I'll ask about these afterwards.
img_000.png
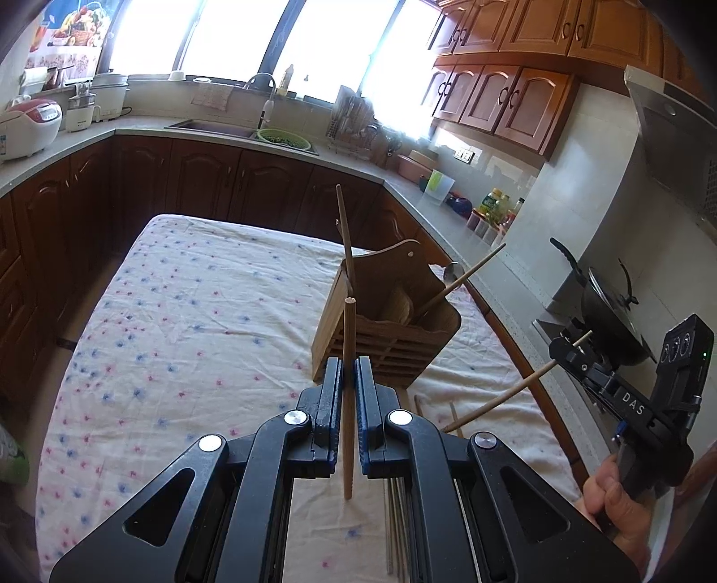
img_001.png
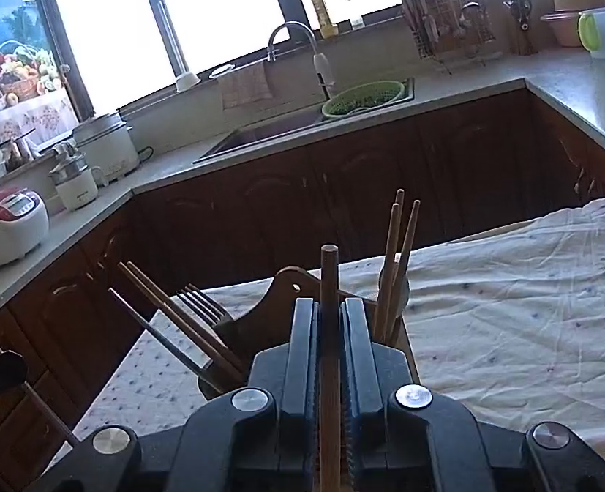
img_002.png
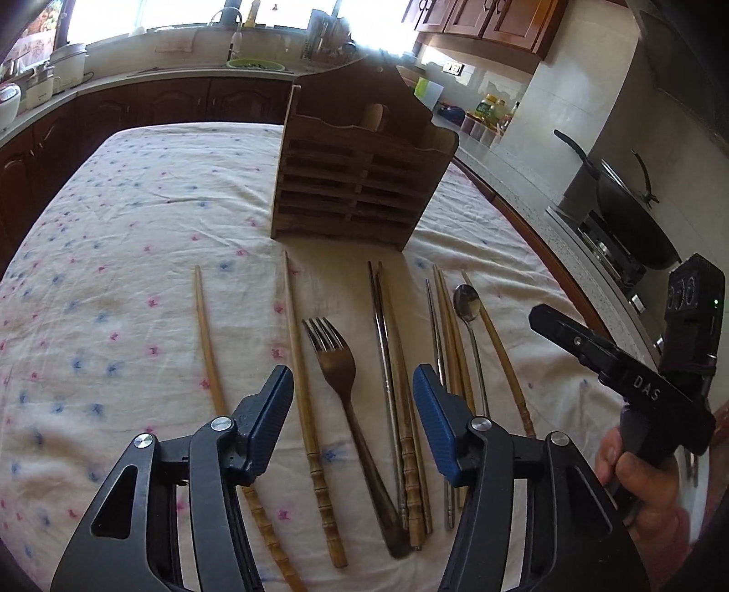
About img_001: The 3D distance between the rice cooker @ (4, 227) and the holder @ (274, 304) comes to 1.192m.
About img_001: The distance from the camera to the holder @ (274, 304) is 0.343m.
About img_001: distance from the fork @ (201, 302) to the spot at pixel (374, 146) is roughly 1.079m
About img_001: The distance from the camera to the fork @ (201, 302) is 0.357m.
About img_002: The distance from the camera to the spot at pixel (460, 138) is 0.774m.
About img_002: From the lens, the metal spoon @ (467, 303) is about 0.251m away.
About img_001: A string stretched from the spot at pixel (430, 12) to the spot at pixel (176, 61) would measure 1.291m.
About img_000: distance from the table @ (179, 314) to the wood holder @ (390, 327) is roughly 0.271m
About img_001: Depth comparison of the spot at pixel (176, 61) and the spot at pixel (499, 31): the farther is the spot at pixel (176, 61).
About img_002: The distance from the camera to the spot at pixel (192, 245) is 0.211m.
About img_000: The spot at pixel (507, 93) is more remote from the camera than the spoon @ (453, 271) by 0.495m.
